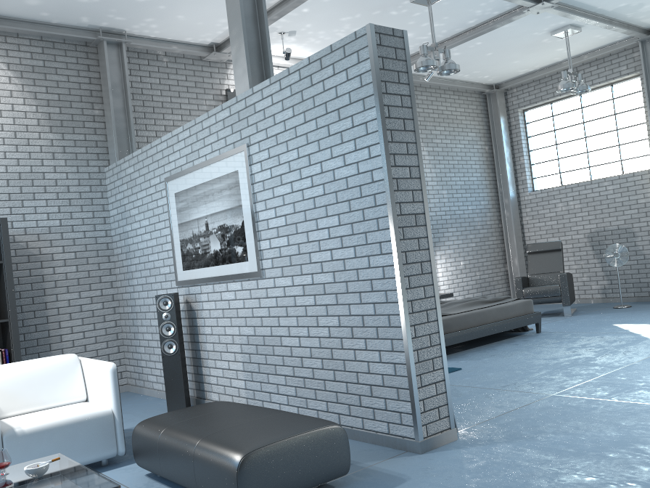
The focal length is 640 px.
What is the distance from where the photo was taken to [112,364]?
4247 mm

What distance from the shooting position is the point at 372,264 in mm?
3872

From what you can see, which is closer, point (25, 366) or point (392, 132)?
point (392, 132)

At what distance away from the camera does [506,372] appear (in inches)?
223

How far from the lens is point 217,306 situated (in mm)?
5433

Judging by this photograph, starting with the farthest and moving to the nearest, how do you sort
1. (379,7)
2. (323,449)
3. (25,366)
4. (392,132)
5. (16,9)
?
(379,7) > (16,9) > (25,366) > (392,132) > (323,449)

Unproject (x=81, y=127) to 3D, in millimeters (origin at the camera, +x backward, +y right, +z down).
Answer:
(-7180, -2686, -1286)

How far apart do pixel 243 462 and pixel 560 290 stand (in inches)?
287

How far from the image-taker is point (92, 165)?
721cm

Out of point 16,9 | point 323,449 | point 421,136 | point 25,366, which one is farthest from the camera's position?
point 421,136

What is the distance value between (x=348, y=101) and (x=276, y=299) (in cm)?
159

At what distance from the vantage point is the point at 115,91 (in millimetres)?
7235

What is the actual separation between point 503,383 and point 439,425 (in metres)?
1.67

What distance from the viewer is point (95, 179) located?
23.7 ft

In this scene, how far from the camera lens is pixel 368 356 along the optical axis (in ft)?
13.0

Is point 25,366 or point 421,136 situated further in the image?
point 421,136

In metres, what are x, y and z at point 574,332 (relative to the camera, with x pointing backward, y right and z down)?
(-7.58, 2.98, 1.05)

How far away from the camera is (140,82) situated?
7652 mm

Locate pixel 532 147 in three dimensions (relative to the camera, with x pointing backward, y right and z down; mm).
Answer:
(-11455, 3730, -1738)

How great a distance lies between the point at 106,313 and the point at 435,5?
16.9 feet

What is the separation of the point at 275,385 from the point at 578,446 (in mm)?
2223

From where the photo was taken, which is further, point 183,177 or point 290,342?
point 183,177

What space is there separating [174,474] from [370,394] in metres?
1.24
